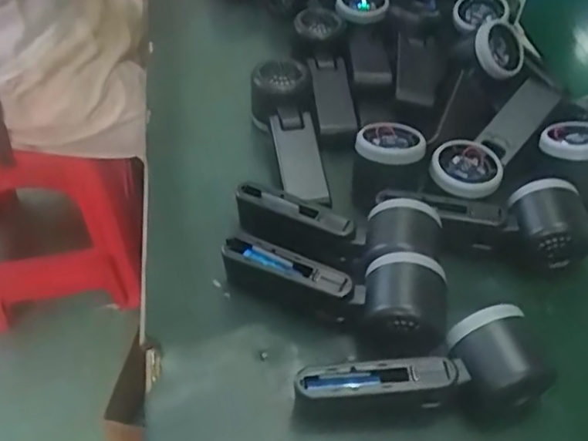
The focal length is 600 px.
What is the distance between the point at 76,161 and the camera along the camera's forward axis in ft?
3.37

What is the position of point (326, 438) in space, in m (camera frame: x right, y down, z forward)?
(0.022, 0.144, 0.398)

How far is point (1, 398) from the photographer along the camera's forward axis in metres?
1.21

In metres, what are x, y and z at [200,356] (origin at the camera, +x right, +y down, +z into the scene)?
(-0.068, 0.098, 0.435)

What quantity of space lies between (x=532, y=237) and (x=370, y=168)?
14.6 cm

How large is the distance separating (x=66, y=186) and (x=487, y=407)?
0.90 m

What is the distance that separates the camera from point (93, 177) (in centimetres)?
110.6

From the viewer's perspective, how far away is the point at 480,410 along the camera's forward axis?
0.39m

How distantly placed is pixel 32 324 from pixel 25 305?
0.140ft

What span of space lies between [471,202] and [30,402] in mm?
1044

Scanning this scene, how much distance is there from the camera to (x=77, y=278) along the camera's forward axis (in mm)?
1163

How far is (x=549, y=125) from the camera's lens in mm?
545

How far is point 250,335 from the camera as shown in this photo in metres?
0.45

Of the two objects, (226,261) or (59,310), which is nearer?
(226,261)

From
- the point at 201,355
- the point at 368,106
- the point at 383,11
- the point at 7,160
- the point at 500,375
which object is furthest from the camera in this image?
the point at 7,160

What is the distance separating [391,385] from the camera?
0.38m

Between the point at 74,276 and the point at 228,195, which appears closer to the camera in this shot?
the point at 228,195

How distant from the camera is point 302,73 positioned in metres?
0.56

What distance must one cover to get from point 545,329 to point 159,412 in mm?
283

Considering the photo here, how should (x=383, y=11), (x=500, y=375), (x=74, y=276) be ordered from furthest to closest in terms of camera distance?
(x=74, y=276)
(x=383, y=11)
(x=500, y=375)

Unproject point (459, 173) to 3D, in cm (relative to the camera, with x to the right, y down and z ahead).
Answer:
(13.6, -3.9, 49.8)

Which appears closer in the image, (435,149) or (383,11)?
(435,149)

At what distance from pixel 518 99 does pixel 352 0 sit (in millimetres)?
222
